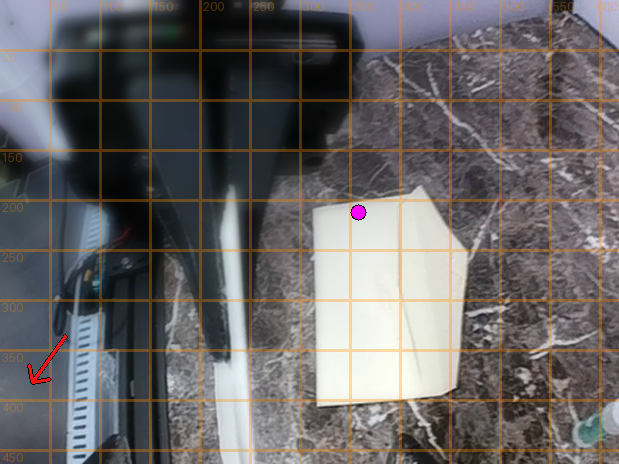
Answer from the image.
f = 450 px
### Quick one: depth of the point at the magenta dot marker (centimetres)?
49 cm

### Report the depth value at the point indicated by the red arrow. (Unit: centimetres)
45 cm

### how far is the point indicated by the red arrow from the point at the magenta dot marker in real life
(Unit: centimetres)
43 cm

